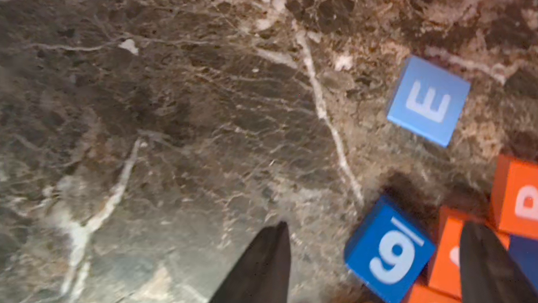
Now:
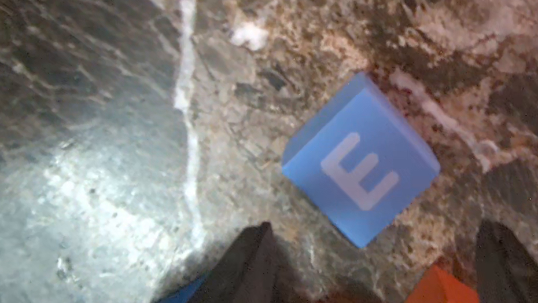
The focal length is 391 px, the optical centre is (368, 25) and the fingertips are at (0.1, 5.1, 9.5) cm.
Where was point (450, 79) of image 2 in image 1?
[458, 39]
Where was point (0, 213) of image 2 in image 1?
[249, 216]
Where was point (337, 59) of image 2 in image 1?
[393, 55]
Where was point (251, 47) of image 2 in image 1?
[347, 68]
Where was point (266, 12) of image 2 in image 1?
[347, 47]
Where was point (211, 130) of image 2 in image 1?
[342, 123]
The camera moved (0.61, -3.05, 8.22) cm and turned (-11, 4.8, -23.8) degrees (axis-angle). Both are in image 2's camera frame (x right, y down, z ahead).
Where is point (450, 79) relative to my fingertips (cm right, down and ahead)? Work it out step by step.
In image 1: (458, 39)
Lens distortion: small
Corrected for the turn = (458, 39) rotated by (11, -4.8, 23.8) degrees = (427, -6)
Shift in y = -6 − 79 = -85 px
Pixels from centre = -6 − 25 = -31 px
Depth = (focal length × move down − pixels from centre × move ahead) / shift = (391 × (-3.05) − (-31) × 8.22) / (-85) = (-1192.55 − (-254.82)) / (-85) = -937.73 / (-85) = 11.0 cm
Right of the camera = (x − centre x) × depth / focal length = (450 − 368) × 11.0 / 391 = 2.3 cm
Down from the camera = (y − centre y) × depth / focal length = (79 − 25) × 11.0 / 391 = 1.5 cm
Offset = (right, down, depth) − fingertips = (2.3, 1.5, 11.0) − (0.1, 5.1, 9.5) = (2.2, -3.6, 1.5) cm
Between the fingers? no
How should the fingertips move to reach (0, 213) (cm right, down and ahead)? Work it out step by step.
In image 1: (249, 216)
Lens distortion: small
Corrected for the turn = (249, 216) rotated by (11, -4.8, 23.8) degrees = (170, 69)
Shift in x = 170 − 0 = 170 px
Pixels from centre = 170 − 368 = -198 px
Depth = (focal length × move right − pixels from centre × move ahead) / shift = (391 × 0.61 − (-198) × 8.22) / 170 = (238.51 − (-1627.56)) / 170 = 1866.07 / 170 = 11.0 cm
Right of the camera ≈ -10.4 cm
Down from the camera ≈ 4.9 cm
Offset = (right, down, depth) − fingertips = (-10.4, 4.9, 11.0) − (0.1, 5.1, 9.5) = (-10.5, -0.2, 1.5) cm
Between the fingers? no
